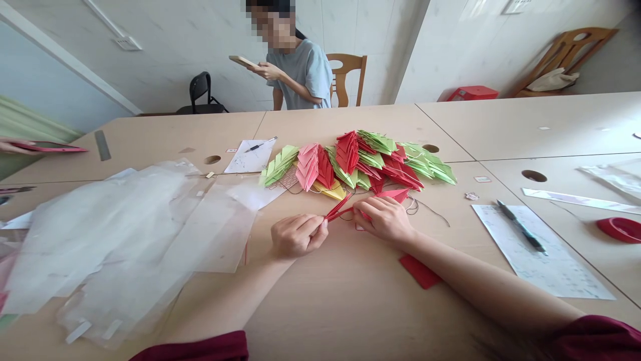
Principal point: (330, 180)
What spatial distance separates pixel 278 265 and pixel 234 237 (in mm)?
135

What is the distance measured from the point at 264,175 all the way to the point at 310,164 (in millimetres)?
130

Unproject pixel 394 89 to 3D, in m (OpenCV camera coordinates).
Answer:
(0.617, -1.161, 1.526)

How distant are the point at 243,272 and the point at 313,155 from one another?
14.04 inches

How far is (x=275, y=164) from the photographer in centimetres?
45.7

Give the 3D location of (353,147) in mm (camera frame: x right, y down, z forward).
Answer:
(57, -110, 400)

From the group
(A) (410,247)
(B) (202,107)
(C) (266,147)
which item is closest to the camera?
(A) (410,247)

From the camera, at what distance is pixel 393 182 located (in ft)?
1.377

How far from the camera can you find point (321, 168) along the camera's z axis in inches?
16.48

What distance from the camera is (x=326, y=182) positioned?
383 mm

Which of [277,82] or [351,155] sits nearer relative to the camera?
[351,155]

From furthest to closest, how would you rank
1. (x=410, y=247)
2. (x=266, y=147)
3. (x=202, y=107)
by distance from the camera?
(x=202, y=107)
(x=266, y=147)
(x=410, y=247)

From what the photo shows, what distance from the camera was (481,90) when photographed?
4.821 ft

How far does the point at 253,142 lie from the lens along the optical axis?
1.862 feet

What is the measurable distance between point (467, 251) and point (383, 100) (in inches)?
73.53

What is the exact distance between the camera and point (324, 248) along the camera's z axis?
306 mm

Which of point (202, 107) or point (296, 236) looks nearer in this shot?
point (296, 236)

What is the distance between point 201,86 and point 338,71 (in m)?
1.162

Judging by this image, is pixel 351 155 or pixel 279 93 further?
pixel 279 93

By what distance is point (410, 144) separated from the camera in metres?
0.507

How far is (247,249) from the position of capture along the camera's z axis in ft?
1.031

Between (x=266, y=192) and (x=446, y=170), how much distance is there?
47.6cm

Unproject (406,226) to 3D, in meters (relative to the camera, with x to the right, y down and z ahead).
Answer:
(0.131, 0.106, 0.273)
